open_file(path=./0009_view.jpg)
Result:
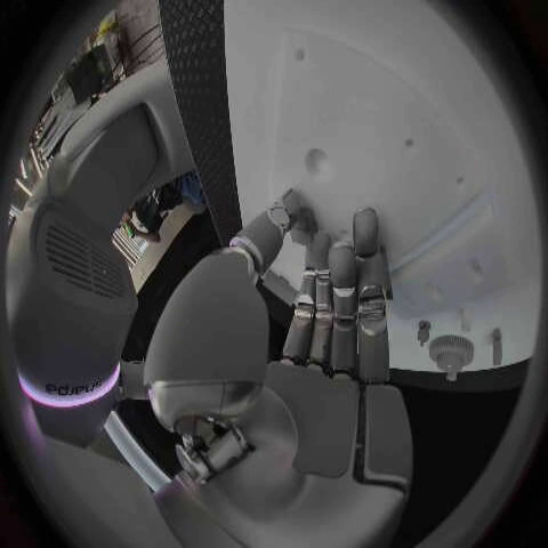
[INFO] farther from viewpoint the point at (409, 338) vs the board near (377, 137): The point at (409, 338).
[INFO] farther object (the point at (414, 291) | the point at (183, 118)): The point at (183, 118).
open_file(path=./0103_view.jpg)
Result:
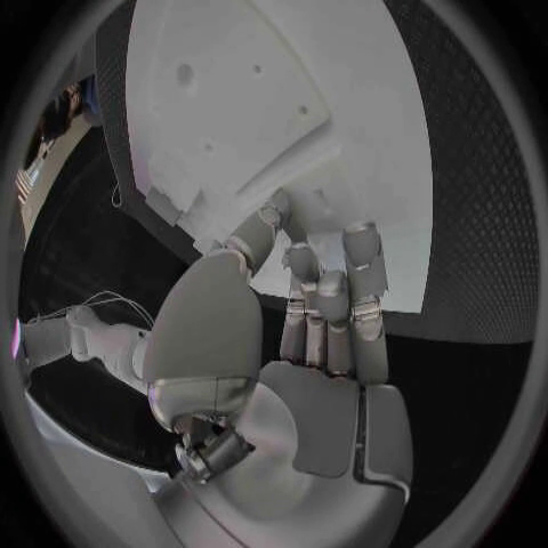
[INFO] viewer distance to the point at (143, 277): 24 inches.
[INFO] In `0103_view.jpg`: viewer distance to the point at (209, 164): 5 inches.
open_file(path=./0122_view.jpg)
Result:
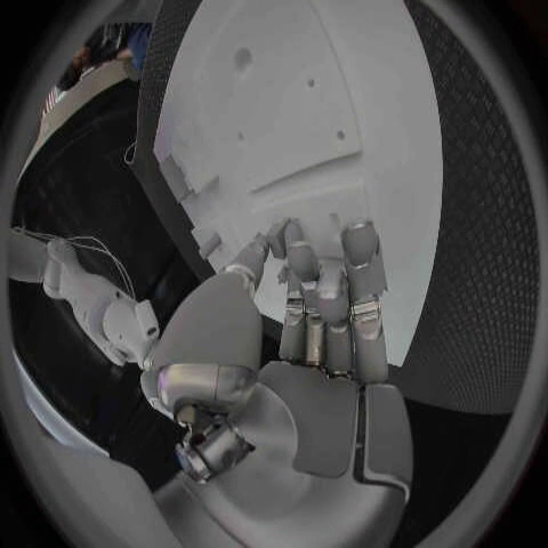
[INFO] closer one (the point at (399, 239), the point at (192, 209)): The point at (399, 239).
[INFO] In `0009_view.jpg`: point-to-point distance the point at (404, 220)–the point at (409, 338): 6 inches.
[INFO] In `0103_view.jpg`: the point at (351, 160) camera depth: 3 inches.
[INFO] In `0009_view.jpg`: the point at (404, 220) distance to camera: 3 inches.
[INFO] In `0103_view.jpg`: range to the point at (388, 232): 4 inches.
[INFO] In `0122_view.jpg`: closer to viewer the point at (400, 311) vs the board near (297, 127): The board near (297, 127).
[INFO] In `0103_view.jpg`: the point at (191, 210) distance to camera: 9 inches.
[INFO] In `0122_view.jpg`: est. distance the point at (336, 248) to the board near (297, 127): 3 inches.
